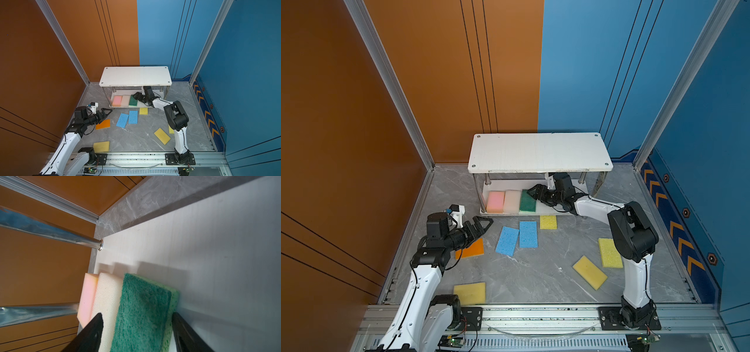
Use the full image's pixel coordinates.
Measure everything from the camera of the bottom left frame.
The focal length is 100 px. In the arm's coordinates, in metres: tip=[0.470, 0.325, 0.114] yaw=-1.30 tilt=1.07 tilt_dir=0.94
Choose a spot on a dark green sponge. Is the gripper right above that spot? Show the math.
Dark green sponge: pixel (141, 313)
Spot straight below the gripper: (145, 315)
Gap right in the image ≈ -0.006 m
Gap up in the image ≈ 0.002 m
Image right, in the arm's axes = (cos(yaw), sin(yaw)) = (cos(-1.30), sin(-1.30)) = (0.267, -0.964)
Image up, in the arm's axes = (-sin(yaw), cos(yaw)) = (0.964, 0.267)
Move = gap right × image right + gap up × image up = -0.006 × (0.267, -0.964) + 0.002 × (0.964, 0.267) = (0.000, 0.006) m
New position = tip + move = (0.470, 0.325) + (0.000, 0.006) = (0.470, 0.331) m
Length of the move = √(0.000² + 0.006²) = 0.006 m
Lined up (within 0.02 m)? 0.006 < 0.02, so yes
